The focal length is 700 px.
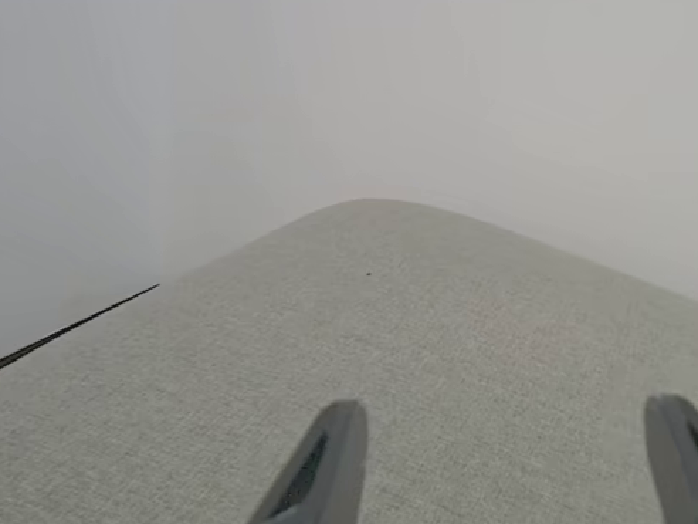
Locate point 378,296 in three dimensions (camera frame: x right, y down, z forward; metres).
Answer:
(0.017, 0.020, 0.421)

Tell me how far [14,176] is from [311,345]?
50.7cm

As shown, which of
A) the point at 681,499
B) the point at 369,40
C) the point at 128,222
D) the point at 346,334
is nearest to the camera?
the point at 681,499

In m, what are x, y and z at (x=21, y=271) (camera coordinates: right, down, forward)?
(-0.335, 0.013, 0.818)

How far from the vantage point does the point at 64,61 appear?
0.752 meters

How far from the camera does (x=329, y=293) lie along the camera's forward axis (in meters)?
0.420

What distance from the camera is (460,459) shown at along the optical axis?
0.301 metres

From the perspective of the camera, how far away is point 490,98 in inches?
26.54

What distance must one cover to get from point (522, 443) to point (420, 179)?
18.27 inches

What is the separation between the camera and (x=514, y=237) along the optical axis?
528 millimetres

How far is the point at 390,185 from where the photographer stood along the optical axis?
76.2cm

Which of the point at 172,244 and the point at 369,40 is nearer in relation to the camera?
the point at 369,40

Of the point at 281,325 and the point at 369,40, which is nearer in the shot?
the point at 281,325

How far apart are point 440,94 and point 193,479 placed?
1.654 feet

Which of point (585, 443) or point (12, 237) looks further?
point (12, 237)

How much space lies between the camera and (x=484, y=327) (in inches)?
15.73

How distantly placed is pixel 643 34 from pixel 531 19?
103 millimetres

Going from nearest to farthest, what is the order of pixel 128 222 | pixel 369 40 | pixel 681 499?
pixel 681 499
pixel 369 40
pixel 128 222

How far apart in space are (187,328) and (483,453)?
16.3cm

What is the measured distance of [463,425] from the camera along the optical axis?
1.052ft

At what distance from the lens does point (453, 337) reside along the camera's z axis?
1.270 ft

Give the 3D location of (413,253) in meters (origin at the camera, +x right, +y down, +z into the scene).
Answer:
(0.044, -0.006, 0.483)

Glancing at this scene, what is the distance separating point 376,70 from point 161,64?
0.878ft
